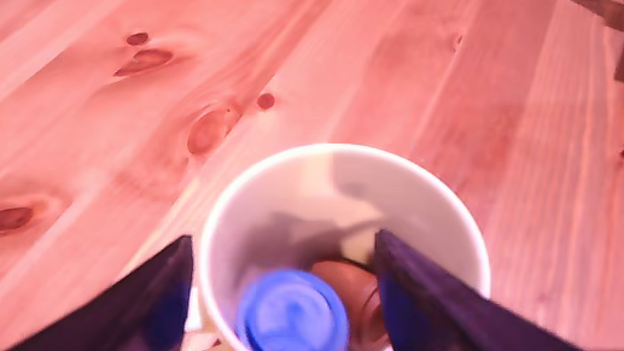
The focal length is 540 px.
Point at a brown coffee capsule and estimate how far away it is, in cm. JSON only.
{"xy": [354, 284], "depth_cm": 21.4}
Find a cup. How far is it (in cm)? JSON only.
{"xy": [313, 203], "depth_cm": 20.0}
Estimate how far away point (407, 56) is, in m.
0.343
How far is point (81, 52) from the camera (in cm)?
36.3
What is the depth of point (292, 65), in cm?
34.2
